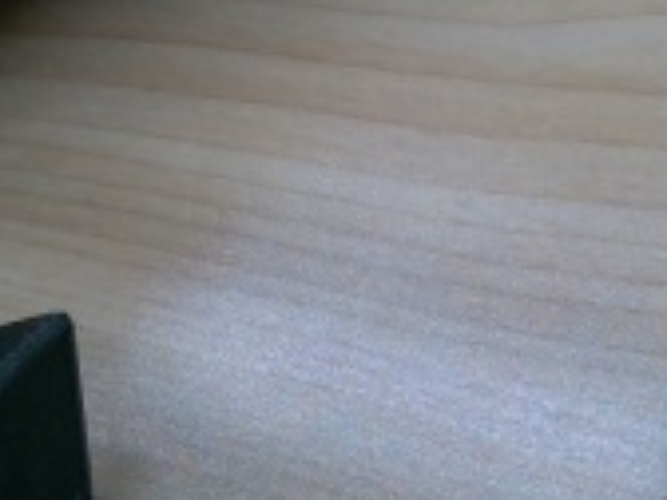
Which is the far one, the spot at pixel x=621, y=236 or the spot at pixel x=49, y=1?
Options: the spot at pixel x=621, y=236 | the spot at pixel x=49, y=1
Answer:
the spot at pixel x=49, y=1
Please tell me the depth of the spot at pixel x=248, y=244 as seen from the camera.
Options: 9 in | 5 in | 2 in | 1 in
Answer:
5 in
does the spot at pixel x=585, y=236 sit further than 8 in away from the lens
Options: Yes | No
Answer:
No
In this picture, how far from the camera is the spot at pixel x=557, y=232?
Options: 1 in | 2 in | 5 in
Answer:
5 in
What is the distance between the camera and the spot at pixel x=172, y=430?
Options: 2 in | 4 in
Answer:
4 in
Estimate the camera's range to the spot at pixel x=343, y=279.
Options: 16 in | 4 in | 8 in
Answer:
4 in
